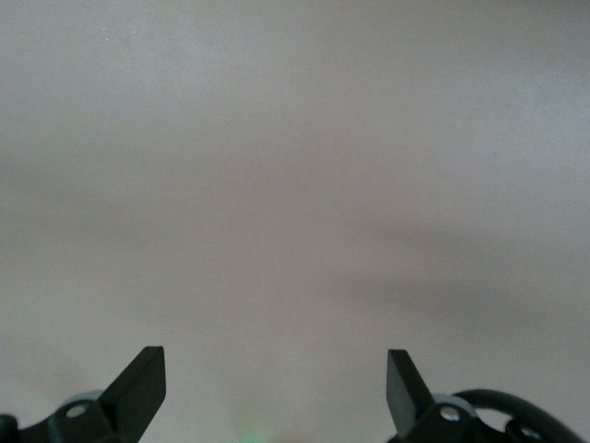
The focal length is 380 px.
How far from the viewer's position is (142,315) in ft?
2.035

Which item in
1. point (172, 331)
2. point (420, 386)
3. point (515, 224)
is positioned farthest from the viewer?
point (172, 331)

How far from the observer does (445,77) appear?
0.513 metres

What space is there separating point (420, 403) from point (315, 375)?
0.550m

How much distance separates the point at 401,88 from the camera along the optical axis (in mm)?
519

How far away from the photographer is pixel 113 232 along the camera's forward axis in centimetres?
58.8

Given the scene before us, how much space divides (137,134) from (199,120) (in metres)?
0.095

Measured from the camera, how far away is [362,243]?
22.26 inches

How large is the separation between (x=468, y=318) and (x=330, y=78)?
0.416 m

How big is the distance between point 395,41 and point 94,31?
412 mm

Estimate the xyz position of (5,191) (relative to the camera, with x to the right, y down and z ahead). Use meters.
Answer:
(-0.442, -0.046, 0.582)

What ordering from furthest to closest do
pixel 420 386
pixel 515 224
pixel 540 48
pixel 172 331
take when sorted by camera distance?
pixel 172 331 → pixel 515 224 → pixel 540 48 → pixel 420 386

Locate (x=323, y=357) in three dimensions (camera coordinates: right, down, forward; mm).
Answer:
(47, 222, 616)

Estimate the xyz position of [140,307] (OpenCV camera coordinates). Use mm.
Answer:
(-250, 139, 617)

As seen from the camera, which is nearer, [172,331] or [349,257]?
[349,257]

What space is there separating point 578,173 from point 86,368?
836 millimetres

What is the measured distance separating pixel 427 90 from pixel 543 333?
0.417 metres

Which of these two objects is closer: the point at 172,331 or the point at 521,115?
the point at 521,115

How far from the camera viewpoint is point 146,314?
61.9cm

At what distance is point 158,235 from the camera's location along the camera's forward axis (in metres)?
0.584

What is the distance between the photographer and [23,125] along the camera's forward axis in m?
0.556

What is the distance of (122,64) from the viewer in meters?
0.526

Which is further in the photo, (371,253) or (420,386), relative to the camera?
(371,253)
